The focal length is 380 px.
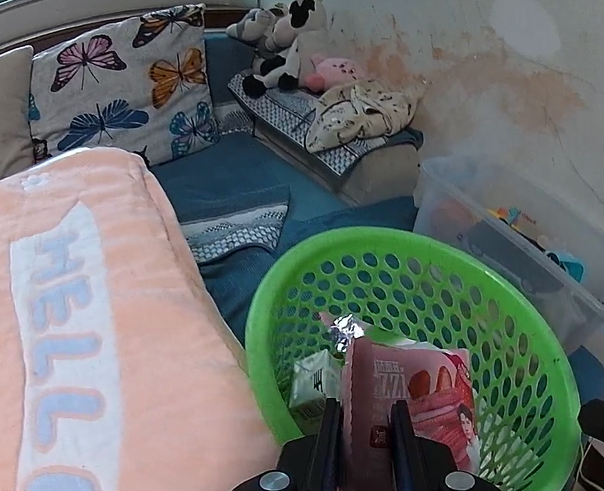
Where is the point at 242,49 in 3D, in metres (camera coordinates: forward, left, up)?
(1.197, 0.233, 0.701)

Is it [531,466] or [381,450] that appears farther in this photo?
[531,466]

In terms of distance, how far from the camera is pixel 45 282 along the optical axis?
25.6 cm

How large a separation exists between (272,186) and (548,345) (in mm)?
830

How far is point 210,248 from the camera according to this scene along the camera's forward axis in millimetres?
764

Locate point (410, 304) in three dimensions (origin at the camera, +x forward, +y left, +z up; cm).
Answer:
(37.6, -11.2, -6.1)

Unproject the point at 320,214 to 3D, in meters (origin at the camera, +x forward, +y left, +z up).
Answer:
(0.922, -0.044, 0.076)

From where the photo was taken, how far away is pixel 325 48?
1.096 meters

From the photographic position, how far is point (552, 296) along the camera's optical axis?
1.616 feet

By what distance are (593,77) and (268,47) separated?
98.4 cm

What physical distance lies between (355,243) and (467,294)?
0.417ft

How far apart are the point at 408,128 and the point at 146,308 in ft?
3.055

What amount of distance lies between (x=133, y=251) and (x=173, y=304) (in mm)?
74

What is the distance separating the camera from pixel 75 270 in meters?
0.271

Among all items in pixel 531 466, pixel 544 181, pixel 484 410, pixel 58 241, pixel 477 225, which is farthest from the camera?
pixel 544 181

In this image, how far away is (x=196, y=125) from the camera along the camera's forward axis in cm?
111.6

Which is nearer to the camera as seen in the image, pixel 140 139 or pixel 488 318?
pixel 488 318

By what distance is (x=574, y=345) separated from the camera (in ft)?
1.612

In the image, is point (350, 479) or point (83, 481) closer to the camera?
point (350, 479)

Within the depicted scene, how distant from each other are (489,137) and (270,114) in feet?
2.146

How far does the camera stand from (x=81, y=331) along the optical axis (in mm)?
226

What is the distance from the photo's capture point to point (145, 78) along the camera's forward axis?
37.20 inches

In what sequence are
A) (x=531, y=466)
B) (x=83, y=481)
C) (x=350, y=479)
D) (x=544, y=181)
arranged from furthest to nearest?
(x=544, y=181), (x=531, y=466), (x=83, y=481), (x=350, y=479)
